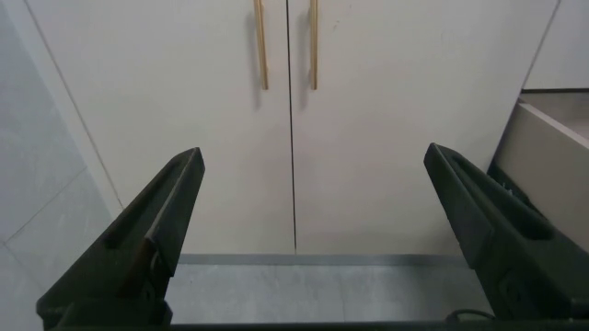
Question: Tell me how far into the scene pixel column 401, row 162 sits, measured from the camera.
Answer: 24.4 inches or so.

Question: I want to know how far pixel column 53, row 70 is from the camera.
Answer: The camera is 20.2 inches from pixel column 53, row 70.

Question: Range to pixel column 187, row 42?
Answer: Pixel column 187, row 42 sits about 19.0 inches away.

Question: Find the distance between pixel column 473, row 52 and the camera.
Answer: Estimated at 19.2 inches.

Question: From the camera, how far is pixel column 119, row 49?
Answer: 19.3 inches, roughly.

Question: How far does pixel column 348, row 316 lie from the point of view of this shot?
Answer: Roughly 30.3 inches from the viewpoint.

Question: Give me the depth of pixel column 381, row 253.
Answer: Around 31.4 inches.

